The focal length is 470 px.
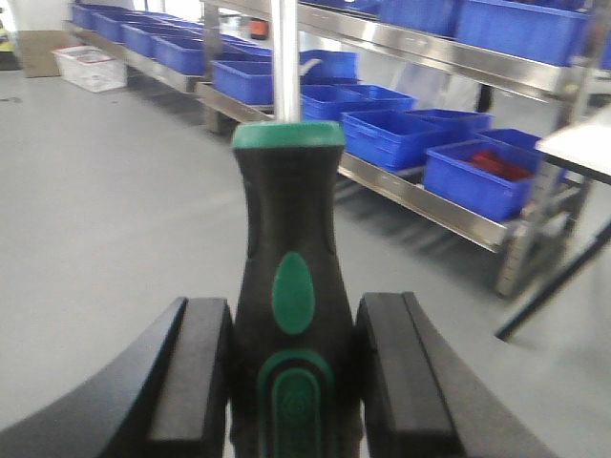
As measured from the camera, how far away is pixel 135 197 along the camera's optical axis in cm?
228.1

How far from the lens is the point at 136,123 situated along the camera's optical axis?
10.099 ft

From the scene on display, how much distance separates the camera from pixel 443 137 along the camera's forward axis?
2.082 metres

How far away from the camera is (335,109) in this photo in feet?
7.297

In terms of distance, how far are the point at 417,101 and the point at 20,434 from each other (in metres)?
3.084

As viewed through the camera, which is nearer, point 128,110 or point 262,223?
point 262,223

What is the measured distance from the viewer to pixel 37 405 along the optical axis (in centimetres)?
128.6

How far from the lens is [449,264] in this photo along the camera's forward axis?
1984 mm

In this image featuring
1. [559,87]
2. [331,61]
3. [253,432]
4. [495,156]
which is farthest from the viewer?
[331,61]

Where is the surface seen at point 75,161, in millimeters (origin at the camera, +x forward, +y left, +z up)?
(2547, 1181, 252)

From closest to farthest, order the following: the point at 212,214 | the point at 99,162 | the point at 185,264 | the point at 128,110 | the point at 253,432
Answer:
1. the point at 253,432
2. the point at 185,264
3. the point at 212,214
4. the point at 99,162
5. the point at 128,110

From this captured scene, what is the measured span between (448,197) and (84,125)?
91.01 inches

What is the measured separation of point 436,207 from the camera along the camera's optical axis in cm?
175.6

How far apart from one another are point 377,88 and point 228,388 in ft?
9.355

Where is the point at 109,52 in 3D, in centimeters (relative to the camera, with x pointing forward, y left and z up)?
(343.4, 135.0, 112.7)

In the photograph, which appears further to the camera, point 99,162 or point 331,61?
point 331,61

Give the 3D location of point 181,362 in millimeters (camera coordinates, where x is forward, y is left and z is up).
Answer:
(91, 22, -29)

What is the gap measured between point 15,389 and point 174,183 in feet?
4.194

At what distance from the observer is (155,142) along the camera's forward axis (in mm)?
2842

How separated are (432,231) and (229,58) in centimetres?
166.0

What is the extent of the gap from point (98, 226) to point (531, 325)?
1757 millimetres

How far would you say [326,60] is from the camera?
2.762m

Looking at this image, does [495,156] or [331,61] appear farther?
[331,61]
